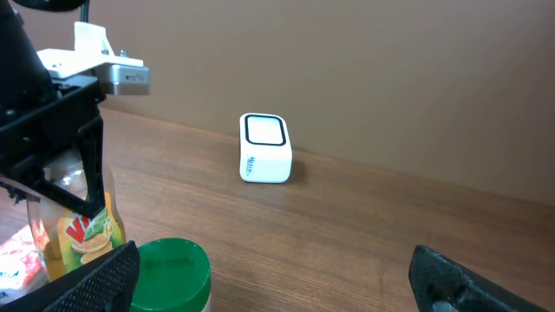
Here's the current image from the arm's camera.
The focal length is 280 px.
Which is further into the scene, pixel (460, 254) or pixel (450, 297)? Format: JSON
=> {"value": "pixel (460, 254)"}
Could you tell me how far apart pixel (256, 295) and pixel (159, 106) really are (cm)? Format: JSON
=> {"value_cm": 54.1}
Is pixel (159, 106) located more distant from the camera compared to pixel (491, 54)? Format: JSON
=> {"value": true}
Depth check: which is nearer the camera, pixel (504, 85) or pixel (256, 295)? Format: JSON
=> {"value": "pixel (256, 295)"}
How far is pixel (287, 32) from me, looking through this camera (cm)? Format: JSON
=> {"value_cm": 54.5}
Give me the direct distance from pixel (460, 254) to pixel (491, 54). [cm] Format: JSON
=> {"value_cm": 34.5}
